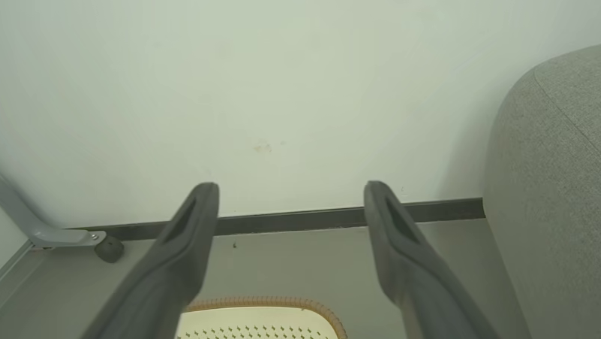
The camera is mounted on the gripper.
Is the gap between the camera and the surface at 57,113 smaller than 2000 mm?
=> Yes.
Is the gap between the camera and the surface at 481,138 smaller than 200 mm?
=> No.
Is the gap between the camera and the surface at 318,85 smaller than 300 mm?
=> No.
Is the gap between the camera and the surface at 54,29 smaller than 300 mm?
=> No.
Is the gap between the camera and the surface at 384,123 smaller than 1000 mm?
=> Yes.
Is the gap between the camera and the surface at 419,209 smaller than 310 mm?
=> No.
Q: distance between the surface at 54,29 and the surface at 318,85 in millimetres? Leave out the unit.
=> 447
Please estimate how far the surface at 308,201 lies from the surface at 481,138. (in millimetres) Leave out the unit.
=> 330
